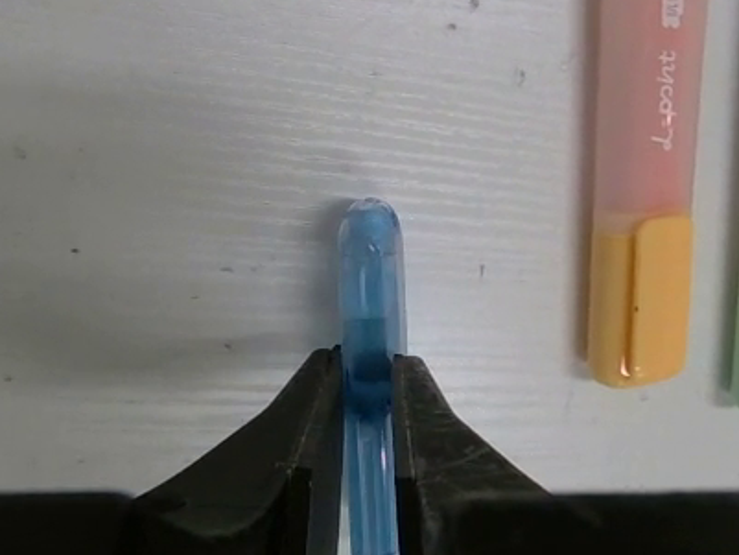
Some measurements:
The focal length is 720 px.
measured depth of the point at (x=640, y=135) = 15.3 cm
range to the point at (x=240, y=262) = 15.3 cm
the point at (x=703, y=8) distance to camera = 14.8 cm
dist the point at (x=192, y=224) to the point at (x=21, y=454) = 6.2 cm
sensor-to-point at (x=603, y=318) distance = 16.7 cm
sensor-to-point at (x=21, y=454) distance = 15.5 cm
